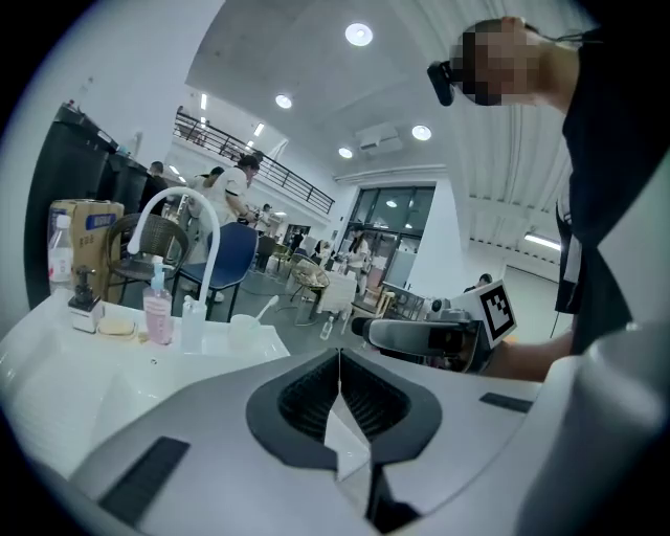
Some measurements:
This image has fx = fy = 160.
Does pixel (338, 238) lie farther from the camera than pixel (426, 184)?
Answer:
yes
Estimate the distance between the camera and the railed balcony located at (282, 177). Answer in metres.
Answer:
around 5.32 meters
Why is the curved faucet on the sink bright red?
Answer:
The curved faucet isn't red; it's white.
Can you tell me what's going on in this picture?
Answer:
A gripper is held beside a white sink with a curved faucet and a pump bottle, while a person with a blurred face stands at the right and other people are around chairs and tables in a large bright room.
Let me know the depth of pixel (313, 221). Answer in metres.
Answer:
around 6.58 meters
